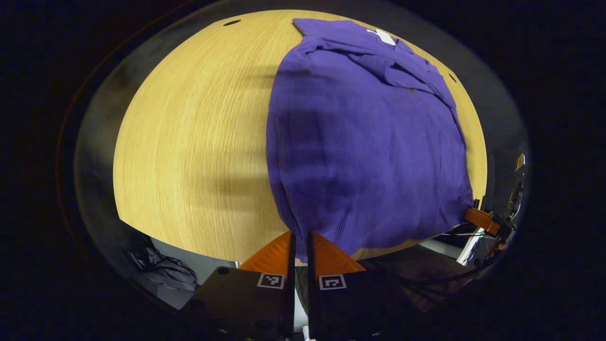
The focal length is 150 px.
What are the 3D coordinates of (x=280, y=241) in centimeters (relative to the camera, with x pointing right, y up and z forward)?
(-1.8, -6.6, 11.7)

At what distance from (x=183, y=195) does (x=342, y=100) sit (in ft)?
0.804

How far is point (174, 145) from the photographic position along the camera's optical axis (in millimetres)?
144

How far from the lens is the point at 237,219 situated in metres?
0.162

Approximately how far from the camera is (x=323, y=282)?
64 mm

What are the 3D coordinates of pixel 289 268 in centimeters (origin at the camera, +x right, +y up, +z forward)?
(-0.8, -7.1, 8.0)

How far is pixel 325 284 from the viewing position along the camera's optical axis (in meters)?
0.061

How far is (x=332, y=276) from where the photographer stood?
6.8cm

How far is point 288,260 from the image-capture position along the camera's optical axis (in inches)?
3.54

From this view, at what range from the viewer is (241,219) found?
16.3 cm

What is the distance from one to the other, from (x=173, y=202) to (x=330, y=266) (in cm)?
20.5

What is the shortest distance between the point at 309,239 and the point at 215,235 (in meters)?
0.125

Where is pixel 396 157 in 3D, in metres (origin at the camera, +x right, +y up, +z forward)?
(0.127, 0.024, 0.174)

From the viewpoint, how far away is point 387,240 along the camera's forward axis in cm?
17.2

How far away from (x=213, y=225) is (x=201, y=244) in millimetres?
46

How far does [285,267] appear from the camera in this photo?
81mm
